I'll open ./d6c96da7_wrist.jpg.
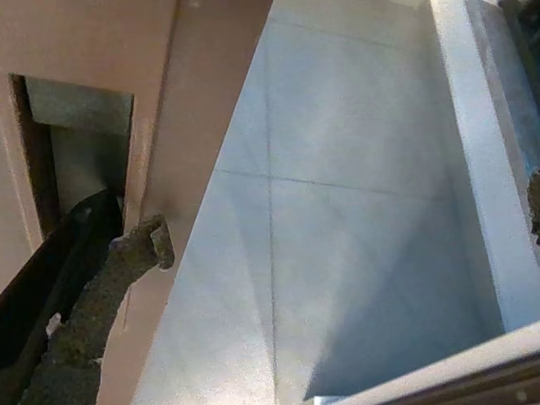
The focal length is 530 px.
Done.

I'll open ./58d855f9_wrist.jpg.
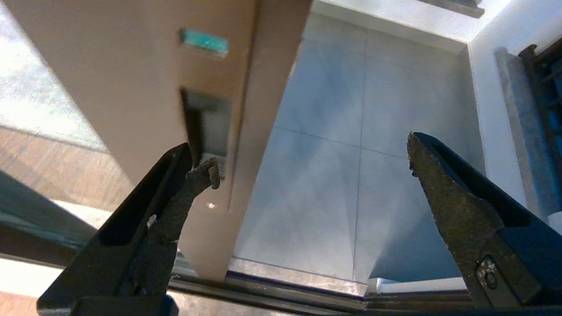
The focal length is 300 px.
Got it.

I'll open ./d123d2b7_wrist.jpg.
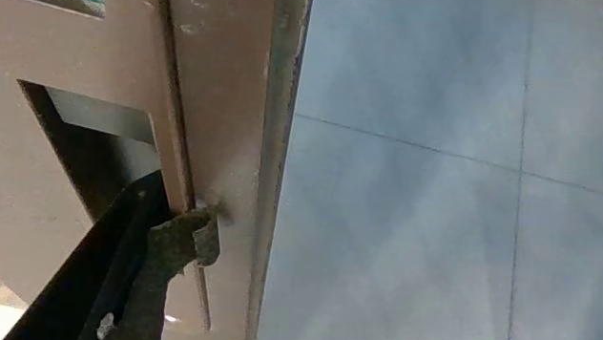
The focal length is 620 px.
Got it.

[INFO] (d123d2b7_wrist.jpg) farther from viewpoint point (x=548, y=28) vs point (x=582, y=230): point (x=548, y=28)
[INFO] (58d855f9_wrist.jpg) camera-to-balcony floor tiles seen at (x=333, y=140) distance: 5.2 feet
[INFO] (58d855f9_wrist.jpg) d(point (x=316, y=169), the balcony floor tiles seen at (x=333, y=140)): 0.7 feet
